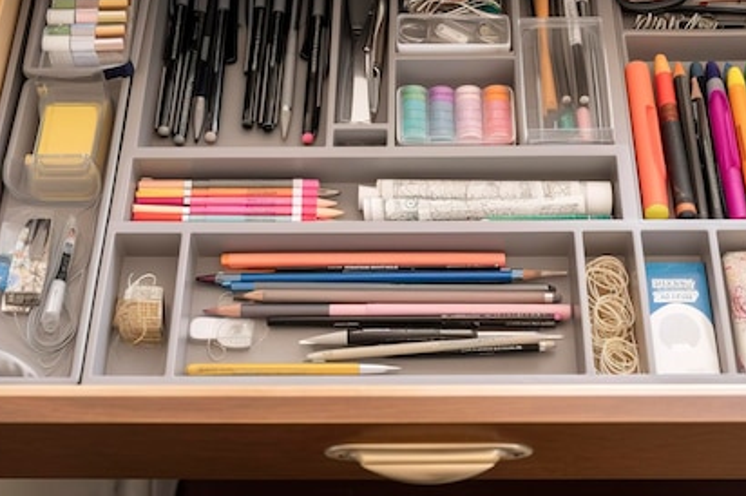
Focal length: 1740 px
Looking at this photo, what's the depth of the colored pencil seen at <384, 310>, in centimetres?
That's 86.5 centimetres.

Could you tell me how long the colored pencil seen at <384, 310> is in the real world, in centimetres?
That's around 18.2 centimetres.

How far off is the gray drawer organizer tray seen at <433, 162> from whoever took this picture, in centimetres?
Somewhere near 89.7 centimetres.

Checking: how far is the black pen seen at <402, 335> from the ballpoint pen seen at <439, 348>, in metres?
My estimate is 0.019 metres.

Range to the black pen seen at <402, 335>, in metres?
It's roughly 0.857 metres from the lens.

